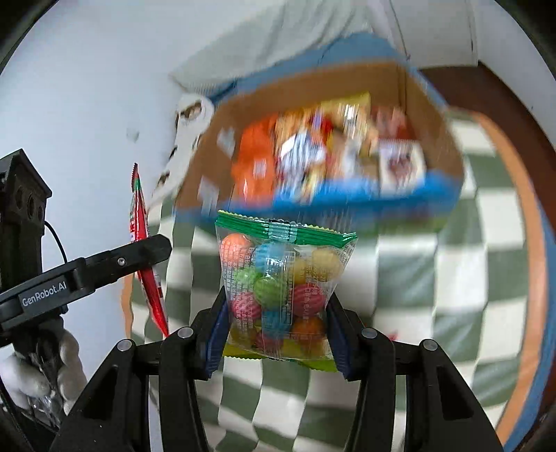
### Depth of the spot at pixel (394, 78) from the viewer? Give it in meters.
0.231 meters.

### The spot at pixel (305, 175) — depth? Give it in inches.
10.6 inches.

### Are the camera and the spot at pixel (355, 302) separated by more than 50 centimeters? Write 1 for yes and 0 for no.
0

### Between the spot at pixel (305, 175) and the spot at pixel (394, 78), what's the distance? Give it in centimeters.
22.9 centimeters.

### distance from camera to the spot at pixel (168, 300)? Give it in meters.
0.380 meters.

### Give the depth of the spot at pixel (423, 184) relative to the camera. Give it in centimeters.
13.7 centimeters.

